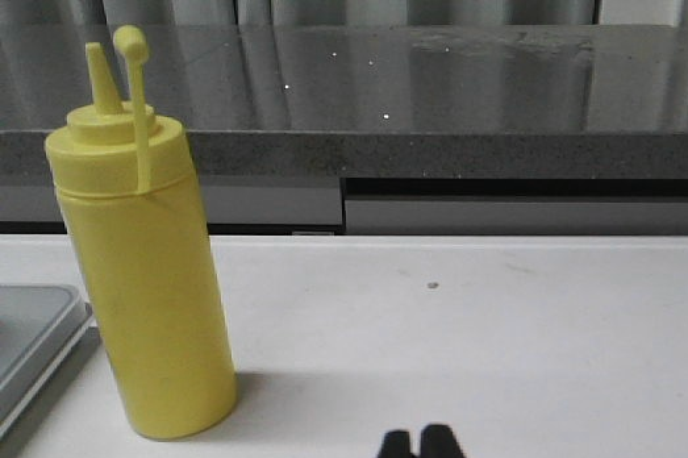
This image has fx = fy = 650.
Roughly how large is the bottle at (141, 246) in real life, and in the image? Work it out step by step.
True span ≈ 20.0 cm
Edge pixels: (89, 43), (190, 433)
Span in the image = sqrt((190 - 89)^2 + (433 - 43)^2) = 403 px
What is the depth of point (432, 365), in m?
0.421
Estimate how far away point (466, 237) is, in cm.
58.7
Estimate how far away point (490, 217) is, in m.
0.589
